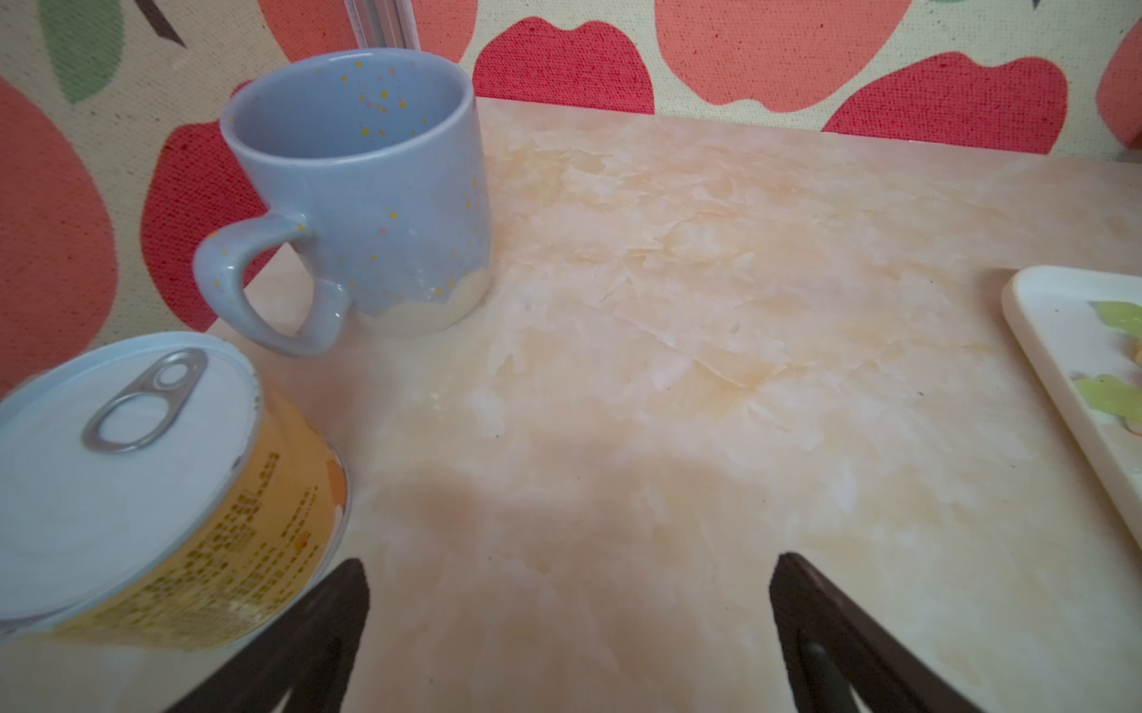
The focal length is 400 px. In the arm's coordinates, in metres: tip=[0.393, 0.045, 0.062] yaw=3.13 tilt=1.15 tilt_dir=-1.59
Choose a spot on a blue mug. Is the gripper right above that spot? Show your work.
Blue mug: pixel (358, 185)
Going straight down, the gripper lands at: (561, 610)
Offset right in the picture ≈ -0.068 m
Offset up in the picture ≈ 0.101 m
Picture right, in the arm's axes = (cos(yaw), sin(yaw)) = (cos(3.13), sin(3.13)) = (-1.000, 0.012)
Picture up, in the arm's axes = (-sin(yaw), cos(yaw)) = (-0.012, -1.000)
Move = offset right × picture right + offset up × picture up = -0.068 × (-1.000, 0.012) + 0.101 × (-0.012, -1.000) = (0.067, -0.102) m
Goal = tip + move = (0.393, 0.045) + (0.067, -0.102) = (0.460, -0.057) m
Distance to move = √(0.067² + (-0.102)²) = 0.122 m
Lined up (within 0.02 m)? 0.122 ≥ 0.02, so no
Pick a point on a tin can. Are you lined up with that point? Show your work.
Tin can: pixel (154, 495)
Going straight down, the gripper lands at: (561, 610)
Offset right in the picture ≈ -0.102 m
Offset up in the picture ≈ 0.015 m
Picture right, in the arm's axes = (cos(yaw), sin(yaw)) = (cos(3.13), sin(3.13)) = (-1.000, 0.012)
Picture up, in the arm's axes = (-sin(yaw), cos(yaw)) = (-0.012, -1.000)
Move = offset right × picture right + offset up × picture up = -0.102 × (-1.000, 0.012) + 0.015 × (-0.012, -1.000) = (0.102, -0.016) m
Goal = tip + move = (0.393, 0.045) + (0.102, -0.016) = (0.495, 0.029) m
Distance to move = √(0.102² + (-0.016)²) = 0.103 m
Lined up (within 0.02 m)? 0.103 ≥ 0.02, so no
